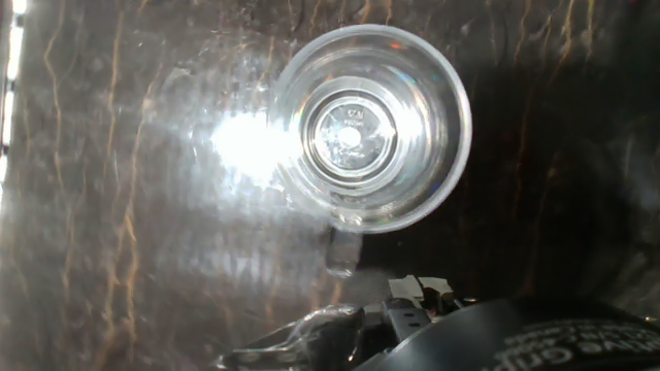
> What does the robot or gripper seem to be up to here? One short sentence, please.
It seems to be reaching toward a clear cup, perhaps to pick it up.
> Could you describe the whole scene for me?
A clear, round container is seen from above on a dark, shiny surface with brownish-orange veins. A bright glare reflects off the surface on the left, and part of a dark gripper with pale printed lettering shows along the bottom edge.
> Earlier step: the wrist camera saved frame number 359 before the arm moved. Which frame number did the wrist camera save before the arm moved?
Frame 359
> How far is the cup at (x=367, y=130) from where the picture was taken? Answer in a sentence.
The cup at (x=367, y=130) sits 33.3 centimetres from the camera.
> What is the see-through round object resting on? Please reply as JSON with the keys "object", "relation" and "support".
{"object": "clear cup", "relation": "on", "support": "dark veined surface"}
